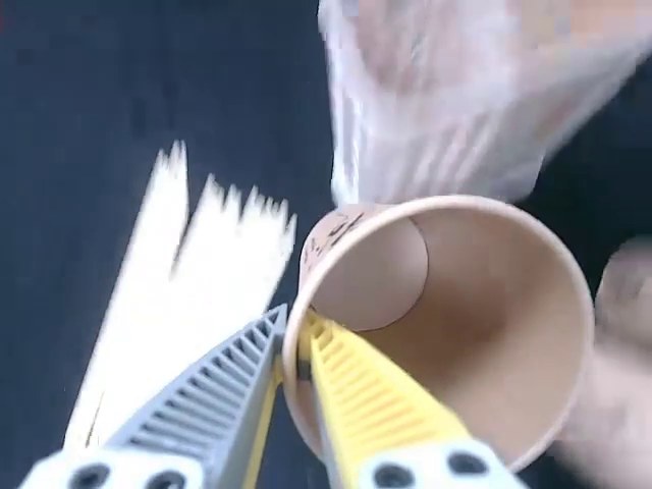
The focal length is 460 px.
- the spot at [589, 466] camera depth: 269 mm
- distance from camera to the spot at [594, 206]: 323 mm
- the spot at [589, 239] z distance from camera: 318 mm
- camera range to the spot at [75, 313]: 328 mm
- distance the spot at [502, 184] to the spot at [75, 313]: 313 mm
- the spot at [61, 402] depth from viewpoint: 314 mm
